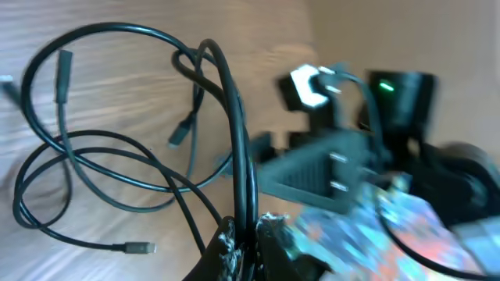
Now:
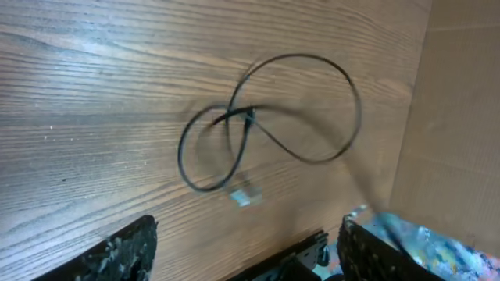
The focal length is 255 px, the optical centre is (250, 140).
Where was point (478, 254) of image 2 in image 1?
hidden
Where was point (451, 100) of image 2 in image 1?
[348, 44]
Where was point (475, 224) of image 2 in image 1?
hidden
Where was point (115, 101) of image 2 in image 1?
out of view
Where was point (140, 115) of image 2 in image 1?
out of view
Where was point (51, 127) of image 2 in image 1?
out of view
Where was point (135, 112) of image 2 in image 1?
out of view
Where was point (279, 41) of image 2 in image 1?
[128, 48]
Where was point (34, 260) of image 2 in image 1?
out of view
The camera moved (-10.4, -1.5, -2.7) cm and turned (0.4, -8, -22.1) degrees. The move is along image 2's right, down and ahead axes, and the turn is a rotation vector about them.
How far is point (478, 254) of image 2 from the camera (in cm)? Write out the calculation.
Match in image 1: hidden, so can't triangulate
Depth ≈ 71.7 cm
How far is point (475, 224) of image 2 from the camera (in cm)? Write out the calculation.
Match in image 1: hidden, so can't triangulate
Depth ≈ 70.5 cm
